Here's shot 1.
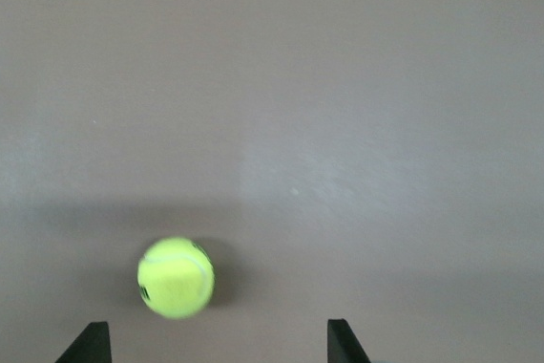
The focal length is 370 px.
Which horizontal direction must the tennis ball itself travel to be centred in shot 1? Right.
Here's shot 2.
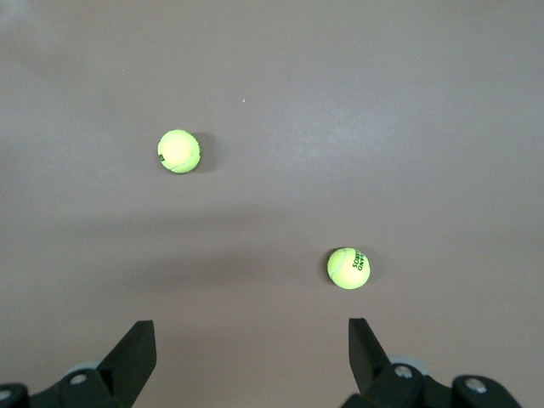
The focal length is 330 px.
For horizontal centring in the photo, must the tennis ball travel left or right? Right.
